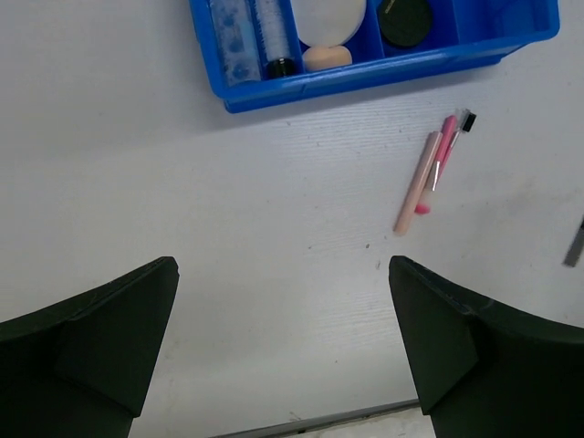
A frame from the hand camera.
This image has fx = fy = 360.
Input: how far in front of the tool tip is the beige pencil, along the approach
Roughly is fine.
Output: 10in
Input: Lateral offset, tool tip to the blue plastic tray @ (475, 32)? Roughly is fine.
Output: 9in right
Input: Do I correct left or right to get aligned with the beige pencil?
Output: right
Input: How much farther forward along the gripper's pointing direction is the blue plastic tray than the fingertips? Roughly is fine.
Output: 14in
